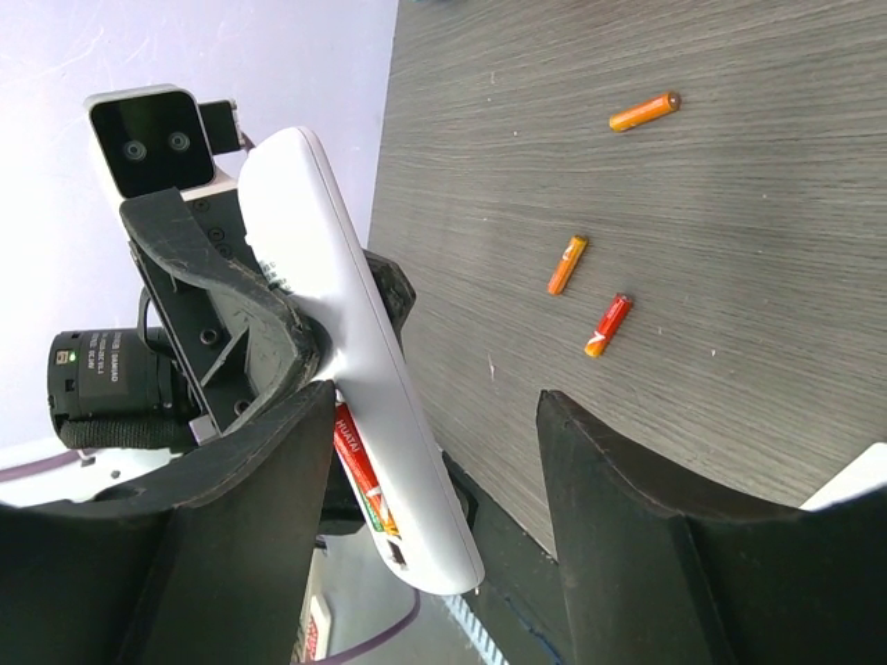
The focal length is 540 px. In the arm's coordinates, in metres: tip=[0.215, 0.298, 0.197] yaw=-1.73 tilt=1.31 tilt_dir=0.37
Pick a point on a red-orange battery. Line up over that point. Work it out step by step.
Red-orange battery: at (620, 305)
Spot straight below the gripper: (804, 399)
Gap right in the image ≈ -0.093 m
Gap up in the image ≈ 0.054 m
Image right, in the arm's axes = (cos(yaw), sin(yaw)) = (cos(-1.73), sin(-1.73)) = (-0.159, -0.987)
Image up, in the arm's axes = (-sin(yaw), cos(yaw)) = (0.987, -0.159)
Move = gap right * image right + gap up * image up = -0.093 * (-0.159, -0.987) + 0.054 * (0.987, -0.159) = (0.068, 0.083) m
New position = tip + move = (0.215, 0.298) + (0.068, 0.083) = (0.283, 0.381) m
Distance to move = sqrt(0.068^2 + 0.083^2) = 0.107 m
Lined up before moving (within 0.02 m)? 0.107 >= 0.02, so no
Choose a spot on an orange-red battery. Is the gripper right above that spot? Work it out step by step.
Orange-red battery: at (349, 444)
Spot straight below the gripper: (804, 399)
Gap right in the image ≈ -0.014 m
Gap up in the image ≈ -0.012 m
Image right, in the arm's axes = (cos(yaw), sin(yaw)) = (cos(-1.73), sin(-1.73)) = (-0.159, -0.987)
Image up, in the arm's axes = (-sin(yaw), cos(yaw)) = (0.987, -0.159)
Move = gap right * image right + gap up * image up = -0.014 * (-0.159, -0.987) + (-0.012) * (0.987, -0.159) = (-0.010, 0.016) m
New position = tip + move = (0.215, 0.298) + (-0.010, 0.016) = (0.205, 0.314) m
Distance to move = sqrt((-0.010)^2 + 0.016^2) = 0.019 m
Lined up (within 0.02 m)? 0.019 < 0.02, so yes
